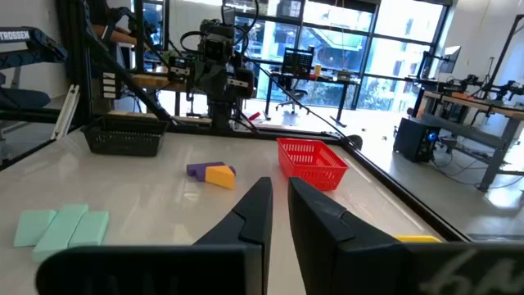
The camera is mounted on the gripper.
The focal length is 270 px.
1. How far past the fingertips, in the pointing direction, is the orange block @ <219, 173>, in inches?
13.2
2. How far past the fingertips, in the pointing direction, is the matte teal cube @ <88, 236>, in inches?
6.0
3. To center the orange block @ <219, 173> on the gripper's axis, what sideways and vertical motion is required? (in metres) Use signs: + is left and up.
0.085, -0.160
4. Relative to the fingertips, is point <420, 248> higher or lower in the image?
lower
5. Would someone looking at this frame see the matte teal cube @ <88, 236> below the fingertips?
yes
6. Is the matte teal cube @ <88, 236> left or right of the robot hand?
left
